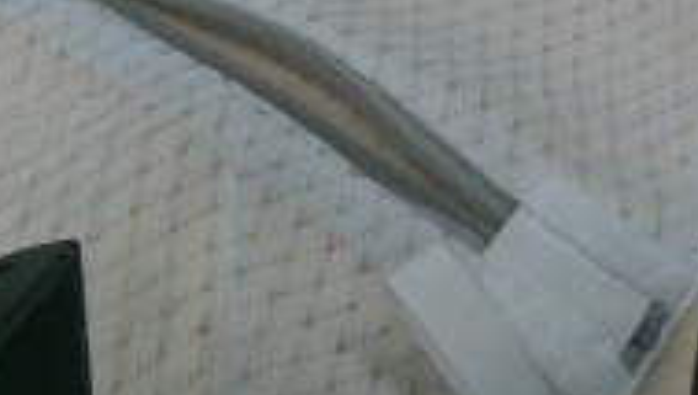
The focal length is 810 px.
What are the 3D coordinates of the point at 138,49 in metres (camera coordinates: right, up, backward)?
(-0.038, 0.027, -0.145)

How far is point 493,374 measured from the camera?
4.34 inches

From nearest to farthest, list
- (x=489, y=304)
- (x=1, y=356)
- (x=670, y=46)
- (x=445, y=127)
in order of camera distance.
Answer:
(x=1, y=356)
(x=489, y=304)
(x=445, y=127)
(x=670, y=46)

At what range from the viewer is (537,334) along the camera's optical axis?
0.118 metres

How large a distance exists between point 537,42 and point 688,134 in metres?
0.032

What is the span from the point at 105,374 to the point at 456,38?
0.084m

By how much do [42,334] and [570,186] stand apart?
0.087 metres

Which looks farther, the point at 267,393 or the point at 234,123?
the point at 234,123

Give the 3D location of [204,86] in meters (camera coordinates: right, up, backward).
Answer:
(-0.025, 0.019, -0.141)

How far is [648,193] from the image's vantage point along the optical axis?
136 mm

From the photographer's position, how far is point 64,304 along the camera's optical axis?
0.277ft

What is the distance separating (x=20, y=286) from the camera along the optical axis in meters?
0.078

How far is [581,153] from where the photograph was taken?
137 millimetres

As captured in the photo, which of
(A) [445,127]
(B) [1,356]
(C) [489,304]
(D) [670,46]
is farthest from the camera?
(D) [670,46]

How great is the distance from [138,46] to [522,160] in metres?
0.071

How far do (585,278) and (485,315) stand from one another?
0.069 ft

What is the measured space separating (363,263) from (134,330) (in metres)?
0.037

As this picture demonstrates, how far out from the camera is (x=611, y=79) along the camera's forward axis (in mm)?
151

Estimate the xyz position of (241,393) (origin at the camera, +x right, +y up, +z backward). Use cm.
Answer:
(-1.6, -2.9, -11.7)

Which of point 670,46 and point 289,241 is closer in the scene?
point 289,241

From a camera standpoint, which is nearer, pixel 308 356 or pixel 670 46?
pixel 308 356

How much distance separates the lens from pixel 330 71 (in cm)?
14.0

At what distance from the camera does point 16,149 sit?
0.443ft
